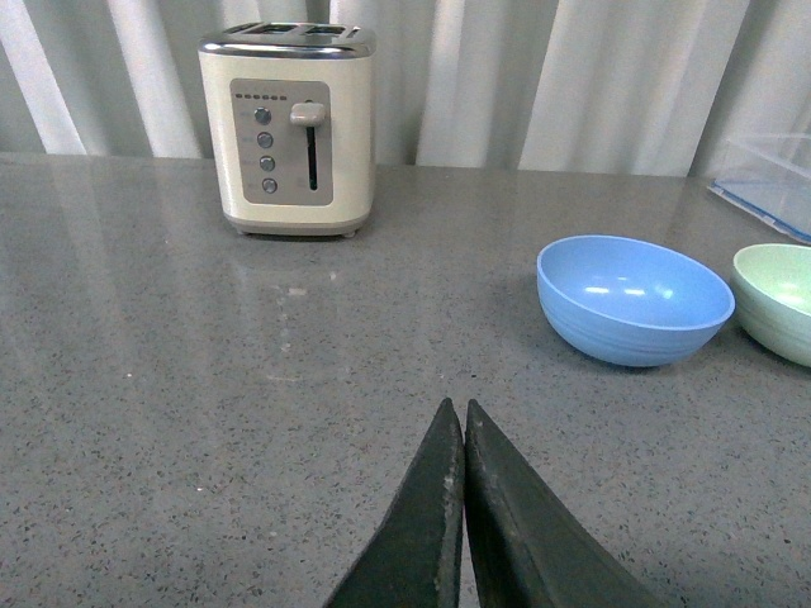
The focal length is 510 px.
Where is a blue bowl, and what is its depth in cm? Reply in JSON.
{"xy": [635, 298], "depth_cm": 40.1}
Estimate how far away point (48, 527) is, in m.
0.235
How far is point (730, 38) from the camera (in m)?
0.653
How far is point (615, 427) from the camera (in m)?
0.306
